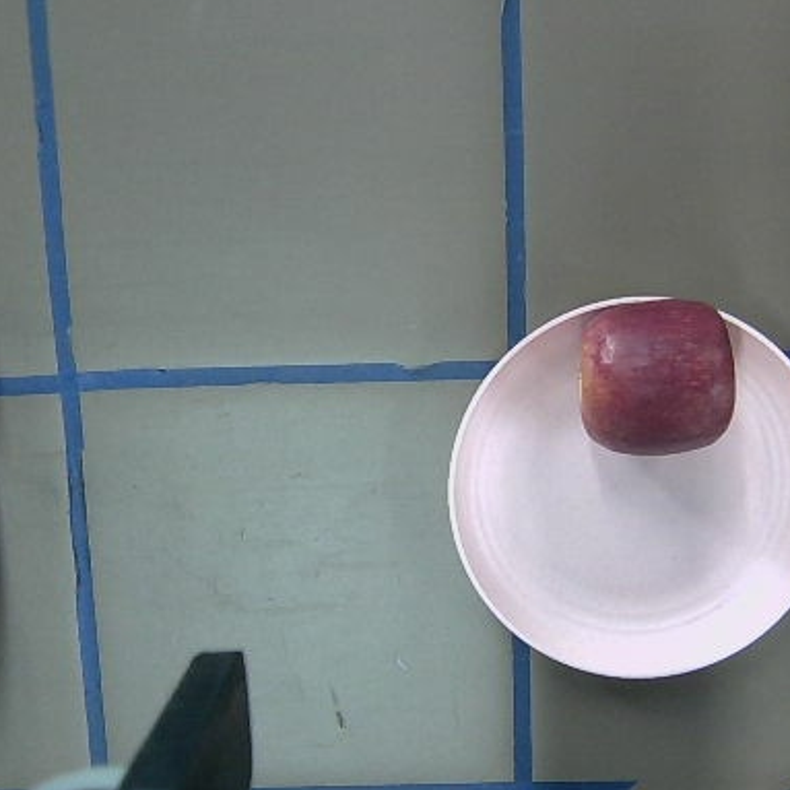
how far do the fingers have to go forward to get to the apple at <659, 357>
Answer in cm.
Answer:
28.7 centimetres.
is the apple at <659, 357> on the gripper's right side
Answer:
Yes.
